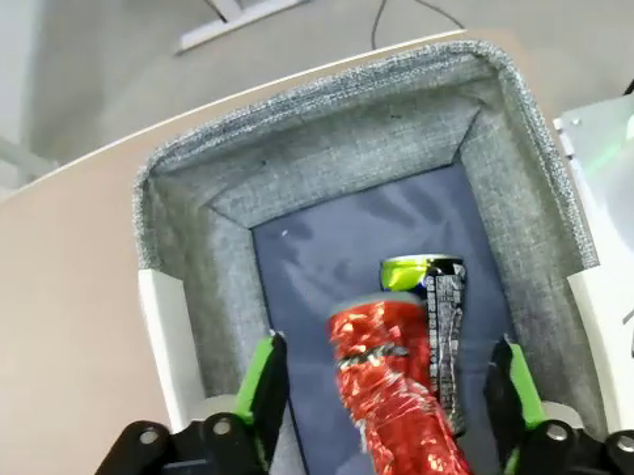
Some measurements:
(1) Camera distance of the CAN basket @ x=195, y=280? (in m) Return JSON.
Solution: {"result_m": 0.30}
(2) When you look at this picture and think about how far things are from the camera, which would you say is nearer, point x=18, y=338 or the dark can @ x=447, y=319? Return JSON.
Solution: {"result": "dark can @ x=447, y=319"}
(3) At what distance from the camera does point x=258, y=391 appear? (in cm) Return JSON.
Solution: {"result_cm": 12}
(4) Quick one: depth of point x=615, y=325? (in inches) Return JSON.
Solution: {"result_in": 7}
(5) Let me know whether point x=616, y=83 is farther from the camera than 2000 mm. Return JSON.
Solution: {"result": false}
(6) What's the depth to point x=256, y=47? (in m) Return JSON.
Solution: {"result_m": 1.37}
